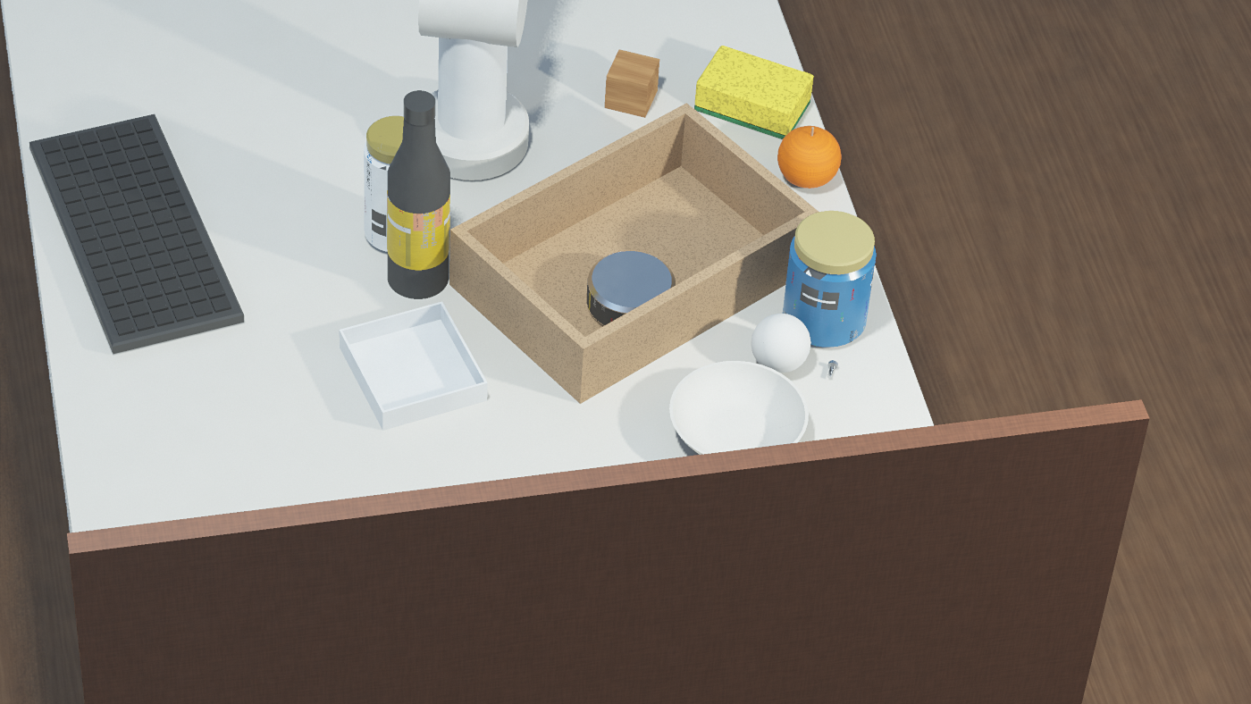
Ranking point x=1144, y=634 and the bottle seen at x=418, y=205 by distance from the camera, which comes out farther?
Point x=1144, y=634.
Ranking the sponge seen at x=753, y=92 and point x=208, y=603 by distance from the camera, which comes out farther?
The sponge seen at x=753, y=92.
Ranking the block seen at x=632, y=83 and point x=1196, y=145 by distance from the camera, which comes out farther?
Point x=1196, y=145.
